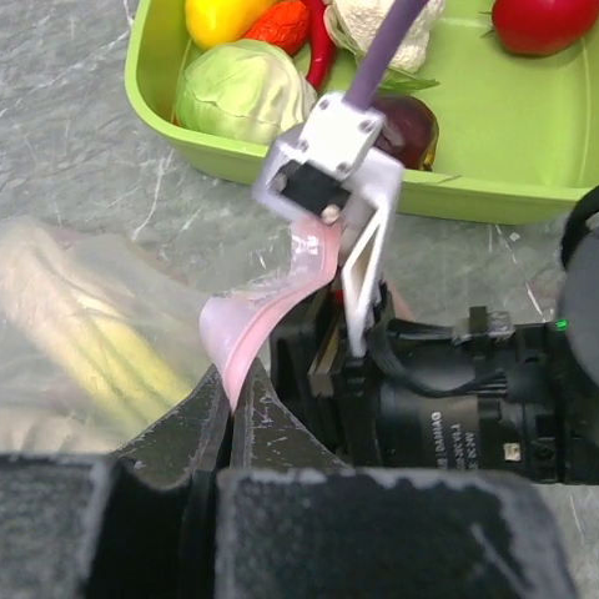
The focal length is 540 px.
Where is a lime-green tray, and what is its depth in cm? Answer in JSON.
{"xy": [550, 121], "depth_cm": 42.8}
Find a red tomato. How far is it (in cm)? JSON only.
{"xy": [539, 25], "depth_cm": 40.8}
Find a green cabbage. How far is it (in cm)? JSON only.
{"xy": [245, 99], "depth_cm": 33.9}
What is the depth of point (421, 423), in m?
0.180
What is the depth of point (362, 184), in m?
0.167
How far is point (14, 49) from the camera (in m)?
0.477
